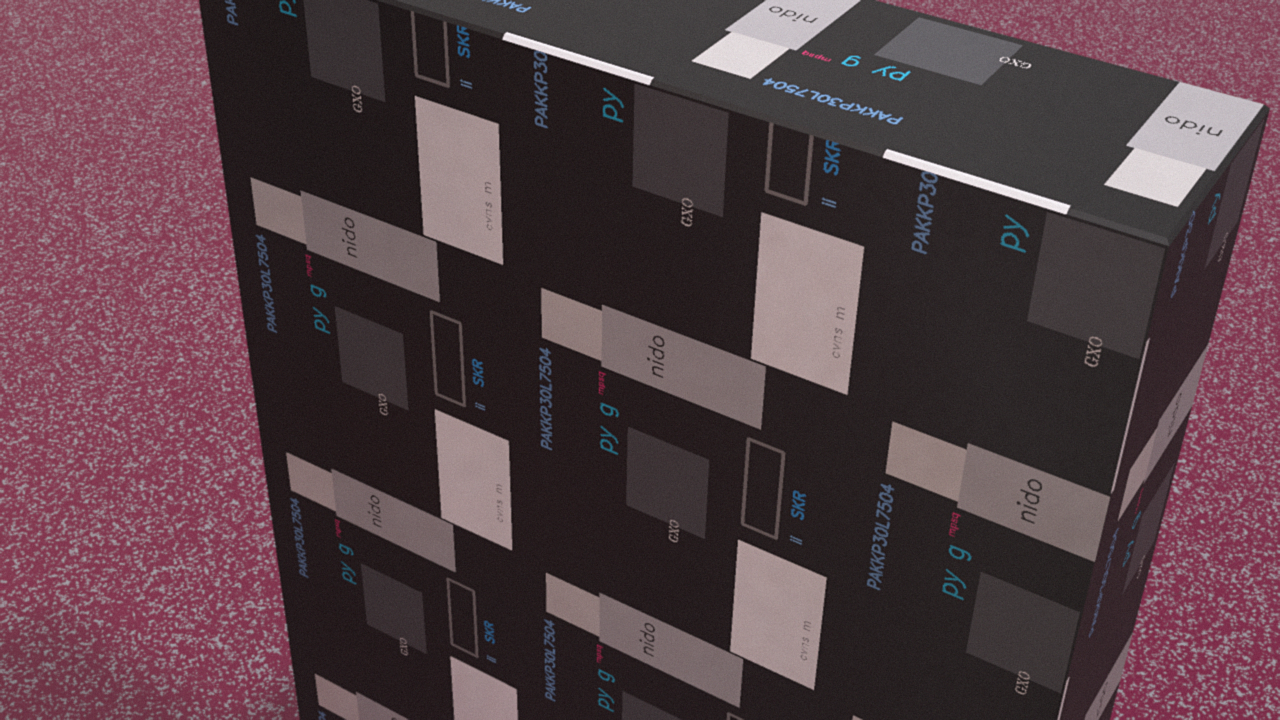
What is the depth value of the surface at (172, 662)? Roughly 56.9 centimeters.
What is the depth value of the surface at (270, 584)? Roughly 60.0 centimeters.
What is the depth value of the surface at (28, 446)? Roughly 65.7 centimeters.
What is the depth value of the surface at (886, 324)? Roughly 30.6 centimeters.
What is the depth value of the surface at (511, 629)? Roughly 41.4 centimeters.
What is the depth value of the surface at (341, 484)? Roughly 42.2 centimeters.
